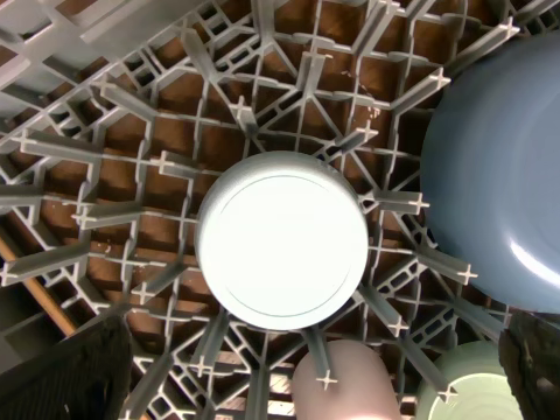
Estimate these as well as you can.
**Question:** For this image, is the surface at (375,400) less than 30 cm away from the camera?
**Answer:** Yes.

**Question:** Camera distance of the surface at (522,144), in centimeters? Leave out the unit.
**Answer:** 20.9

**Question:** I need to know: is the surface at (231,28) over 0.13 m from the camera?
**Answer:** Yes.

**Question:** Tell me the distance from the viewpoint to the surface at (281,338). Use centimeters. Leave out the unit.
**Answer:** 30.4

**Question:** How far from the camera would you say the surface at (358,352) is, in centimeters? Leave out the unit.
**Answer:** 27.1

